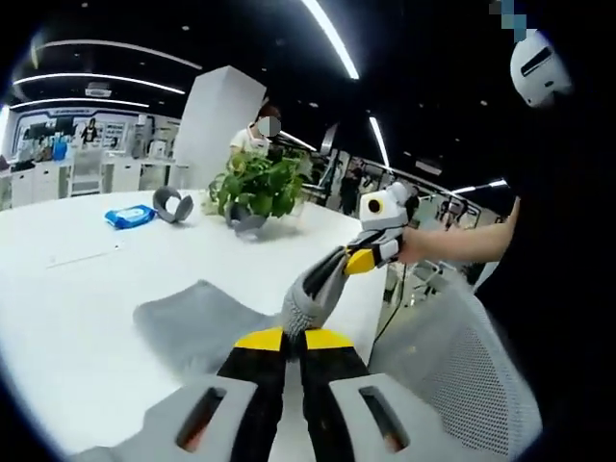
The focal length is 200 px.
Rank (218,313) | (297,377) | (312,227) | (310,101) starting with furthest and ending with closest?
(310,101) > (312,227) > (218,313) > (297,377)

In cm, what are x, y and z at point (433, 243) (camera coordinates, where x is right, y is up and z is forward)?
(24.9, -1.6, 32.2)

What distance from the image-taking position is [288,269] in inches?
21.43

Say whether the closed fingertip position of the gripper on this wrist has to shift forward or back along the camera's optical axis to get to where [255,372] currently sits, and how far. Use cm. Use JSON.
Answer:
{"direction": "back", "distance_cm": 6.1}

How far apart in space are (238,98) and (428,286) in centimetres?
413.4

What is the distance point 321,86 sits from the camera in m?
3.031

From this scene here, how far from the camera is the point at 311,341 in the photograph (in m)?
0.086

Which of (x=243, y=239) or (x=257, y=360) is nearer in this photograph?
(x=257, y=360)

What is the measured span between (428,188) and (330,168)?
4029 millimetres

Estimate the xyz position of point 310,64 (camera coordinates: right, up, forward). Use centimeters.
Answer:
(16.2, 272.4, 243.0)

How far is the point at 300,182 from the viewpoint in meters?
0.882

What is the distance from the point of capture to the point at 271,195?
2.361 ft

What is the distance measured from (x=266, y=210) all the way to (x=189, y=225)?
278mm

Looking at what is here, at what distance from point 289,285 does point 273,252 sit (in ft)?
0.567

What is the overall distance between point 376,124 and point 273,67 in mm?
2541

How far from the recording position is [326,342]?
0.085 m

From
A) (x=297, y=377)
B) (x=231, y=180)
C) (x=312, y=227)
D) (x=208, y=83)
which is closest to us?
(x=297, y=377)

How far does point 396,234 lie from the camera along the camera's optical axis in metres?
0.284

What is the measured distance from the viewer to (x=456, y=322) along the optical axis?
21.1cm

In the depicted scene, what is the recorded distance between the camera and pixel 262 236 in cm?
72.9

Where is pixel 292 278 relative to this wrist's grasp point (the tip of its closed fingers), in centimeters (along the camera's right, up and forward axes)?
(-1.8, -6.1, 38.4)

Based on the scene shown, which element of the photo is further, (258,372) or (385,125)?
(385,125)

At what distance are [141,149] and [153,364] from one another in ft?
12.141

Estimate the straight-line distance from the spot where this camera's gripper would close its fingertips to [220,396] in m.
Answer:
0.081

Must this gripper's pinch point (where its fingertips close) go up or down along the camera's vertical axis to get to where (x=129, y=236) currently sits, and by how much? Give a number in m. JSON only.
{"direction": "up", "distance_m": 0.045}

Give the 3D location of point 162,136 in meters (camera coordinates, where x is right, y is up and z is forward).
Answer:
(-3.629, 2.581, 3.978)

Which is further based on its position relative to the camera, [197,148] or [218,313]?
[197,148]
